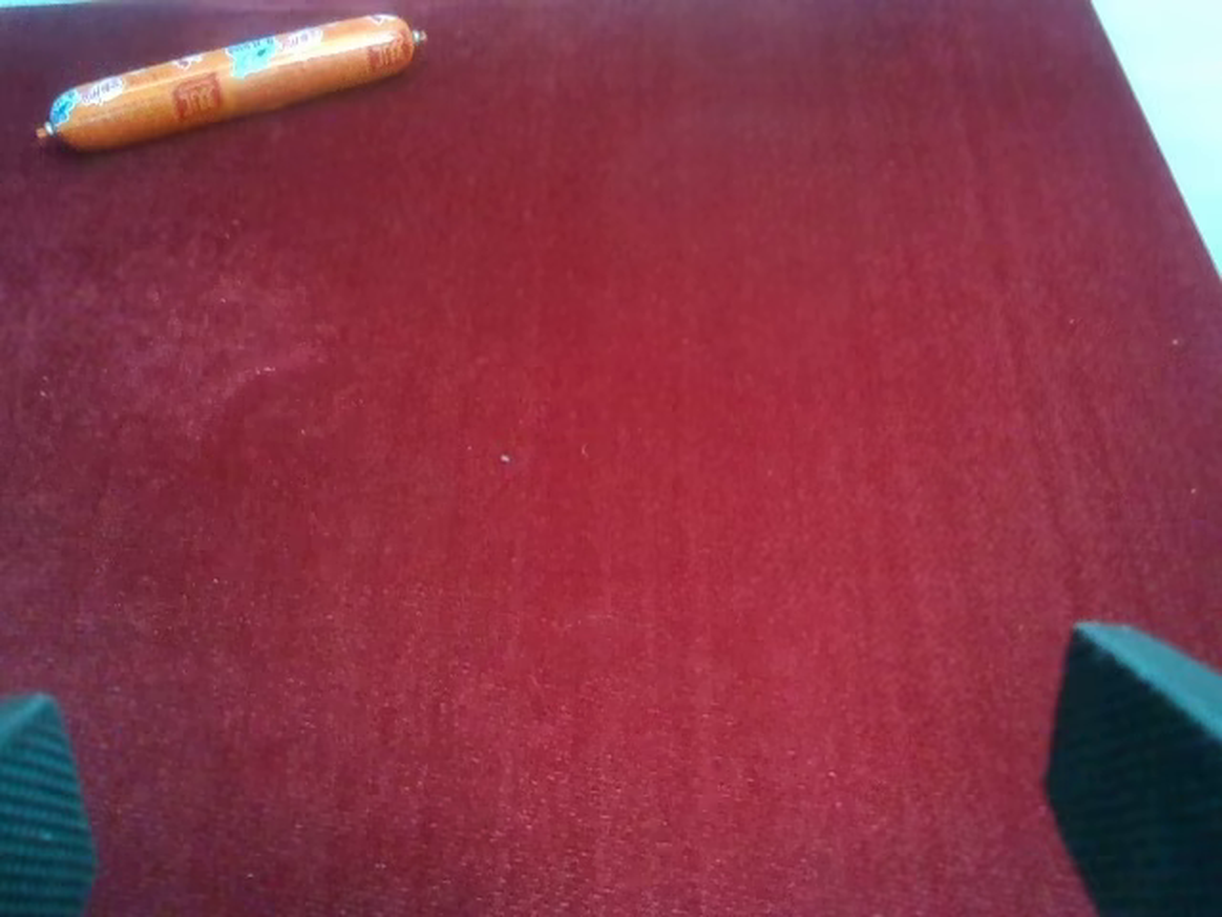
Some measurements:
- the sausage length estimate: 181 millimeters
- the sausage span across: 30 millimeters
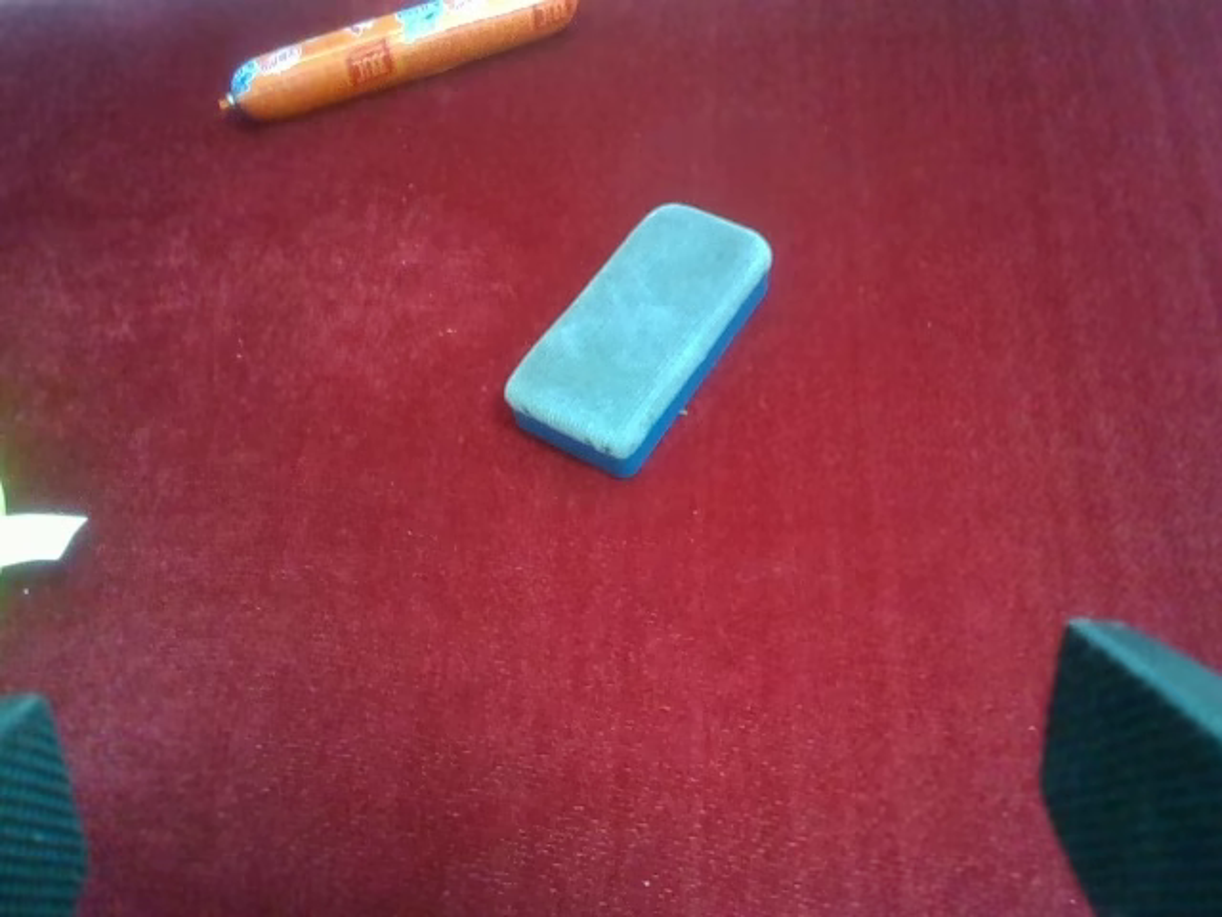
- the board eraser span across: 57 millimeters
